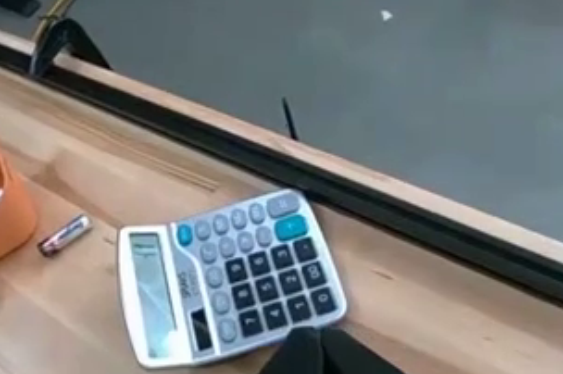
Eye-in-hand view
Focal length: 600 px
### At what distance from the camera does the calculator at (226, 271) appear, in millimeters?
Around 432 mm.

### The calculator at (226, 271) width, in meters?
Around 0.149 m.

